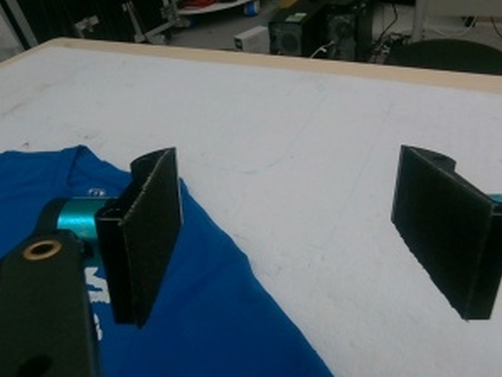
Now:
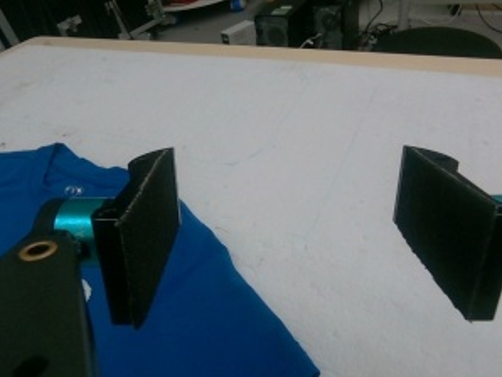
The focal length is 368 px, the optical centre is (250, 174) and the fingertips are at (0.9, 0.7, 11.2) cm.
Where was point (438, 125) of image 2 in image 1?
[454, 142]
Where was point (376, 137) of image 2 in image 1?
[392, 151]
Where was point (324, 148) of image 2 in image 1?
[341, 161]
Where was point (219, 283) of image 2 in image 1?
[238, 290]
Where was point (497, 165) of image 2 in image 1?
out of view
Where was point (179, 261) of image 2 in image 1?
[199, 267]
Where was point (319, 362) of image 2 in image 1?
[335, 371]
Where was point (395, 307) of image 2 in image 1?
[409, 320]
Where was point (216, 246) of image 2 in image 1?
[235, 253]
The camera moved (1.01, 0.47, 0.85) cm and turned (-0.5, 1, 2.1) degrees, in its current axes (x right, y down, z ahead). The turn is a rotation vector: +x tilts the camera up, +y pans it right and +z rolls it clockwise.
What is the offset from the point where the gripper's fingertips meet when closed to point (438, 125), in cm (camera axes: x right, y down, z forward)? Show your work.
Match in image 1: (454, 142)
Lens distortion: small
Without the rotation = (454, 142) rotated by (0.5, -1, -2.1) degrees = (445, 132)
Parallax in x = 445 − 438 = 7 px, too small to triangulate
Estimated depth ≈ 31.3 cm
Right of the camera ≈ 16.2 cm
Down from the camera ≈ -4.2 cm
Offset = (right, down, depth) − fingertips = (16.2, -4.2, 31.3) − (0.9, 0.7, 11.2) = (15.3, -4.9, 20.1) cm
Between the fingers? no
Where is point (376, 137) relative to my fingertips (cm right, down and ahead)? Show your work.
Match in image 1: (392, 151)
Lens distortion: small
Without the rotation = (392, 151) rotated by (0.5, -1, -2.1) degrees = (384, 143)
Parallax in x = 384 − 376 = 8 px, too small to triangulate
Estimated depth ≈ 31.4 cm
Right of the camera = (x − centre x) × depth ÷ focal length = (376 − 250) × 31.4 ÷ 368 = 10.8 cm
Down from the camera = (y − centre y) × depth ÷ focal length = (137 − 174) × 31.4 ÷ 368 = -3.2 cm
Offset = (right, down, depth) − fingertips = (10.8, -3.2, 31.4) − (0.9, 0.7, 11.2) = (9.9, -3.9, 20.2) cm
Between the fingers? no
